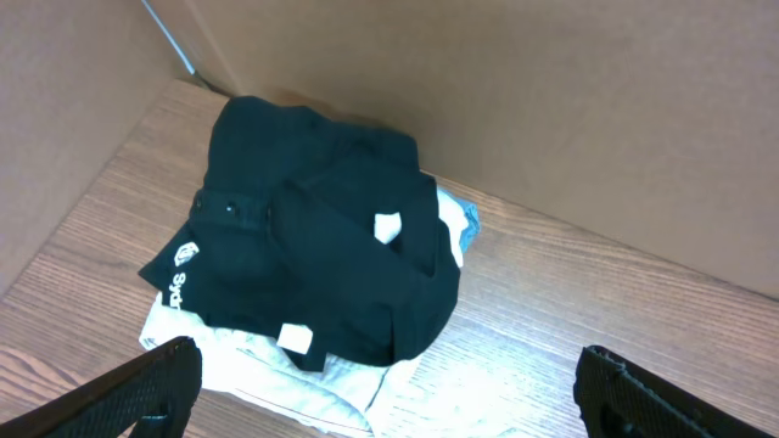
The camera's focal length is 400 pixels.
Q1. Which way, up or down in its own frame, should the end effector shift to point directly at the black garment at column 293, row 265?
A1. down

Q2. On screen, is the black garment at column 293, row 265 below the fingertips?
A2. no

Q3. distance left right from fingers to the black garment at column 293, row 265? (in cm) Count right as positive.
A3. -7.9

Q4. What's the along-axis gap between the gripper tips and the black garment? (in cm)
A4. 20.4

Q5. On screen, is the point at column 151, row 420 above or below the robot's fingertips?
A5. below

